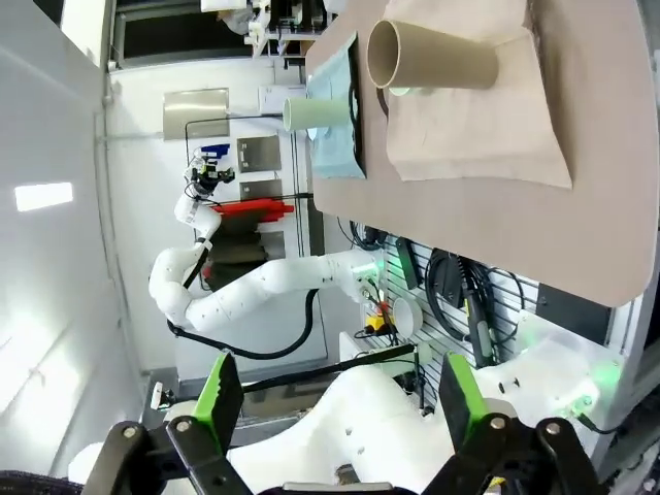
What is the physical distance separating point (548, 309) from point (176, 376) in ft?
16.57

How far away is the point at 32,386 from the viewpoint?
214.3 cm

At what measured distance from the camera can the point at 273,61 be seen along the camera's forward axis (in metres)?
4.15

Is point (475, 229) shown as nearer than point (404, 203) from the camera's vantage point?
Yes

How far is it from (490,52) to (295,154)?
432.6 centimetres

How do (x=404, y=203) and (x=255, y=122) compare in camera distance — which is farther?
(x=255, y=122)

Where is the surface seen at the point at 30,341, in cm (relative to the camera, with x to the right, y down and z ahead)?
(-244.6, 68.8, 223.4)

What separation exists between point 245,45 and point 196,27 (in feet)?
2.24

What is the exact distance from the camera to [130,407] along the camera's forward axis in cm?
397.7

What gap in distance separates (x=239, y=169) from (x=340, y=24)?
3770 mm

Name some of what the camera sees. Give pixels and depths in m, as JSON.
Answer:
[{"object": "tan cup", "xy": [433, 57], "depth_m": 0.376}]

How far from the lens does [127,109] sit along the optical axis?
3.85 m

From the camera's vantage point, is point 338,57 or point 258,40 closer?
point 338,57

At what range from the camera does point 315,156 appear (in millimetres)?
1254

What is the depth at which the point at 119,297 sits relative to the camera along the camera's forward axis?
4284 millimetres

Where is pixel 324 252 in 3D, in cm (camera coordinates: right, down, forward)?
(-13.2, -4.7, 445.7)

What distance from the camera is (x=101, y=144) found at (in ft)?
12.49

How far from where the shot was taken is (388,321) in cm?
112.9
